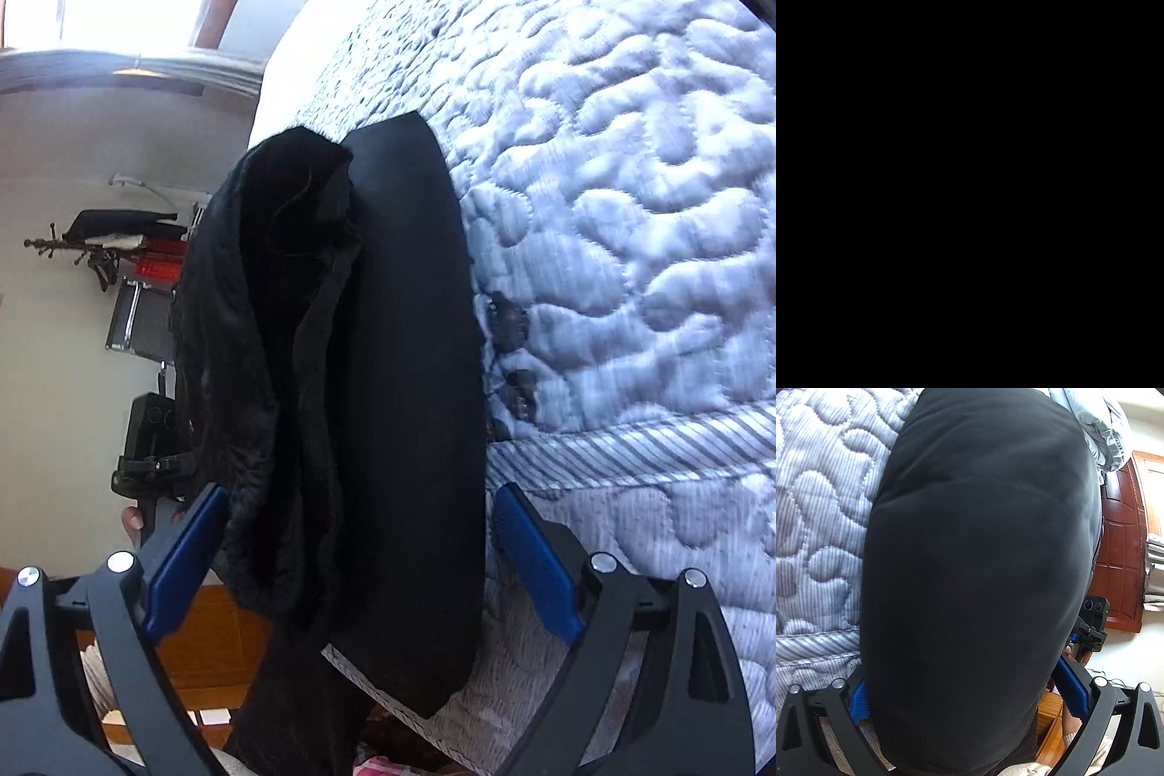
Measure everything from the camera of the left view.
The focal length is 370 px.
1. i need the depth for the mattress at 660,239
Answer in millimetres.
About 73 millimetres.
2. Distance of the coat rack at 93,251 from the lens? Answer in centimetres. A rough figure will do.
About 161 centimetres.
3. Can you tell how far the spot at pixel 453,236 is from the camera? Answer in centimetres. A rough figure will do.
About 11 centimetres.
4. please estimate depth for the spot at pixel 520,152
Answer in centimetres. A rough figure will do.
About 11 centimetres.
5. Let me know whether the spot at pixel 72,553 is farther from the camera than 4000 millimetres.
Nope.
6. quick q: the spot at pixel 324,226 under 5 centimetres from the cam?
Nope.
